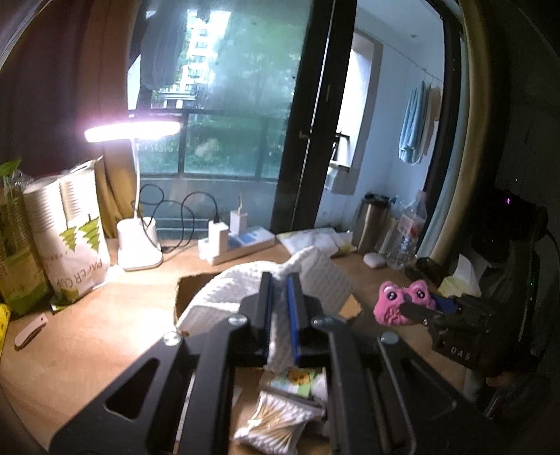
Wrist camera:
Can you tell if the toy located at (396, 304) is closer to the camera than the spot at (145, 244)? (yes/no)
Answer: yes
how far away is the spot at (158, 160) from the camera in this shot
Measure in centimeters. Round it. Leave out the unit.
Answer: 49
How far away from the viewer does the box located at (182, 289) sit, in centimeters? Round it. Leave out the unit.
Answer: 29
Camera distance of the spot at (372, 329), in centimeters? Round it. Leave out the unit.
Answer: 34
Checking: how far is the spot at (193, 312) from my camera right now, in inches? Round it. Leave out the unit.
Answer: 5
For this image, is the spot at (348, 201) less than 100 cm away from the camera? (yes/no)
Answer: no
